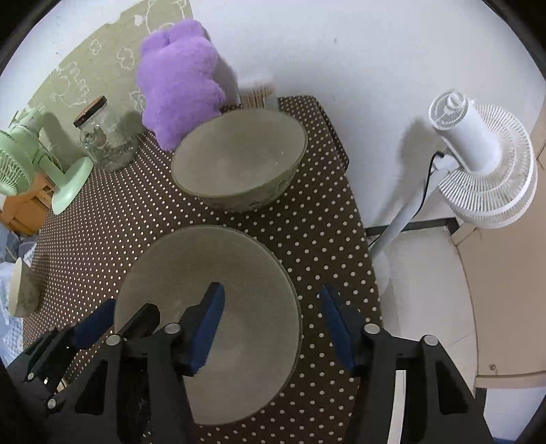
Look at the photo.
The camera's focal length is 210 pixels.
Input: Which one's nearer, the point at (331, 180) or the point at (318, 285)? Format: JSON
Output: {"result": "point at (318, 285)"}
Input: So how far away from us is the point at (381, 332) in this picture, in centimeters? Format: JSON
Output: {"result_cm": 6.9}
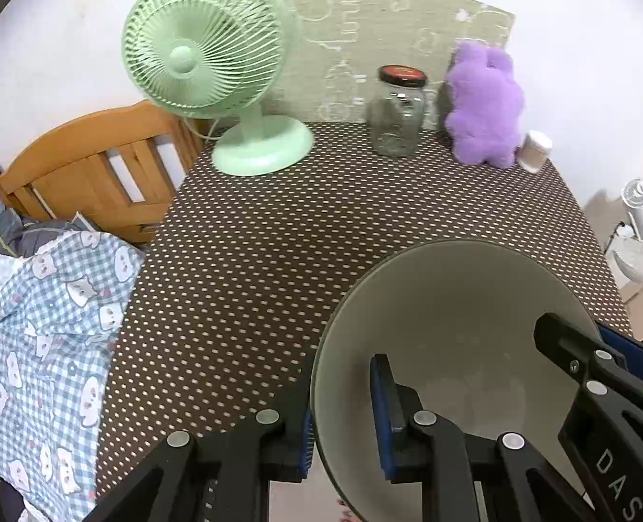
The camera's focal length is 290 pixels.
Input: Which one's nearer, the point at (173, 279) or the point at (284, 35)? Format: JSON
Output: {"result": "point at (284, 35)"}
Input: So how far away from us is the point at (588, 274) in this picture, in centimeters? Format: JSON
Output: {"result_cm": 29.8}
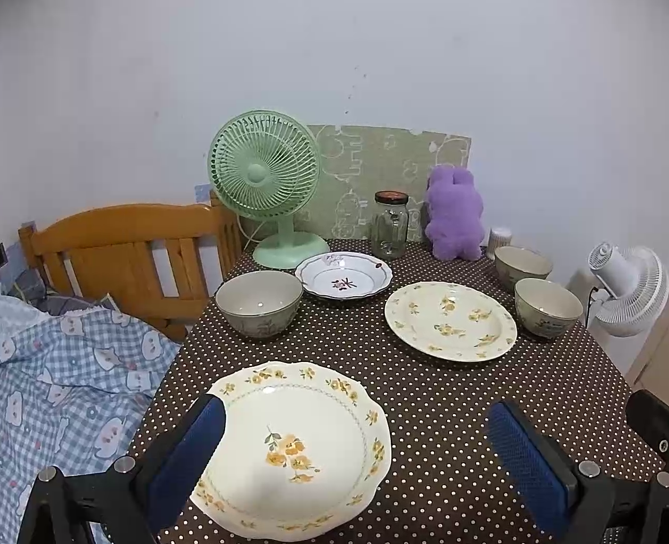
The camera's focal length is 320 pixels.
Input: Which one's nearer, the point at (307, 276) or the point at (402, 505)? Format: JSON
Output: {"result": "point at (402, 505)"}
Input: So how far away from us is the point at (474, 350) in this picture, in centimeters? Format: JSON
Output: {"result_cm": 38.2}
